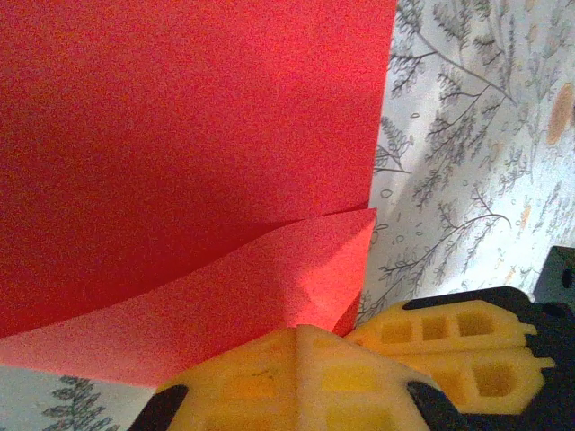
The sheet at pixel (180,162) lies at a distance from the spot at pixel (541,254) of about 33.9 centimetres.
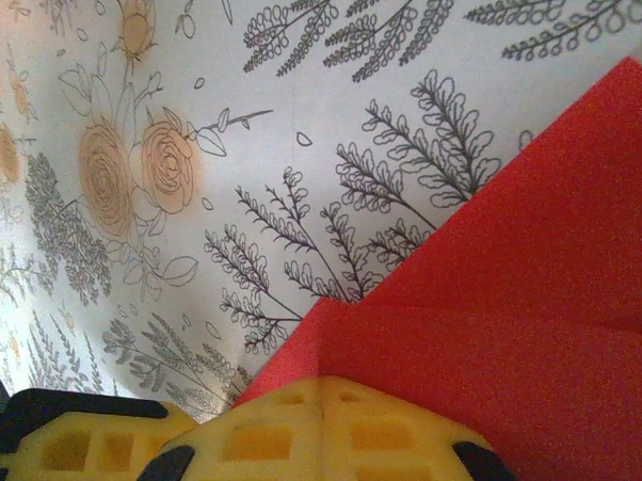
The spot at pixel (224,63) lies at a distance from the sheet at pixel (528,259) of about 7.6 centimetres.
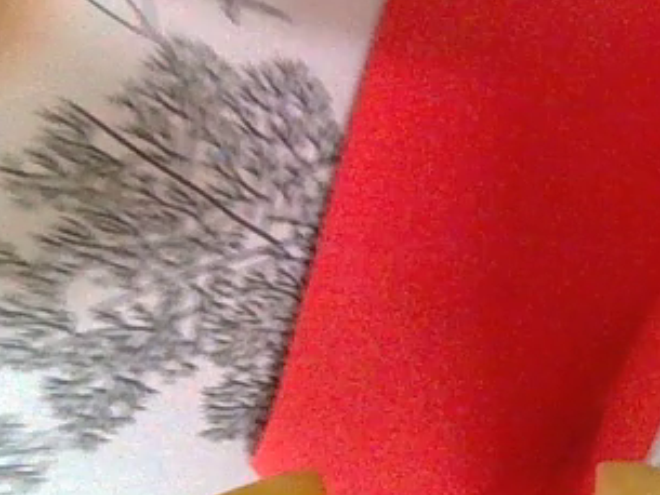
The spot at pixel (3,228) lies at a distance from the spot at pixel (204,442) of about 4.9 centimetres.
